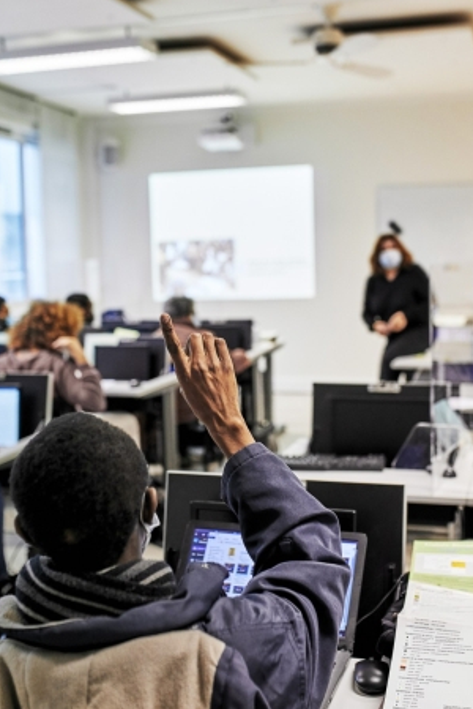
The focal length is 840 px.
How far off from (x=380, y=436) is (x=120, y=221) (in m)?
7.18

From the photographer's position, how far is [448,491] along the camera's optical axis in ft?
9.70

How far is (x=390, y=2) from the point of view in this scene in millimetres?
5507

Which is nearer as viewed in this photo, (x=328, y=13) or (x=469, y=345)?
(x=469, y=345)

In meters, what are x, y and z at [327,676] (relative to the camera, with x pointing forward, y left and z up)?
(1.10, -0.12, -0.42)

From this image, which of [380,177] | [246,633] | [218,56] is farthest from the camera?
[380,177]

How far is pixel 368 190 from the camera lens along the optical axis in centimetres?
901

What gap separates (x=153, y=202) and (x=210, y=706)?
29.9 ft

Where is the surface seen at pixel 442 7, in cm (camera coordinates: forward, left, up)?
(567, -142, 240)

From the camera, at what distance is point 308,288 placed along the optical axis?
30.6 ft

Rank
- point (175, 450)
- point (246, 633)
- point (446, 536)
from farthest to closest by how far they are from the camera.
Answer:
point (175, 450), point (446, 536), point (246, 633)

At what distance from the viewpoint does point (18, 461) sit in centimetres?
100

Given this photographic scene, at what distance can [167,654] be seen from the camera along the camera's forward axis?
0.91m

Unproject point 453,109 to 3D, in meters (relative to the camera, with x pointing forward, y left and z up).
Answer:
(8.64, -2.27, 2.56)

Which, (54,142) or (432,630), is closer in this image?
(432,630)

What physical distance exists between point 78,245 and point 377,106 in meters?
3.69

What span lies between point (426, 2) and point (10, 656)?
5.54 m

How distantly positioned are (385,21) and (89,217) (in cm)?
482

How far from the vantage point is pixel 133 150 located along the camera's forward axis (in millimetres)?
9715

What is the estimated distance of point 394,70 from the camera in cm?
727

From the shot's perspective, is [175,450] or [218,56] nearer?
[175,450]

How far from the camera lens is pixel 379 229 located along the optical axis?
8.99m

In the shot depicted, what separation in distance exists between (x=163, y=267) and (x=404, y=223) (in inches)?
111
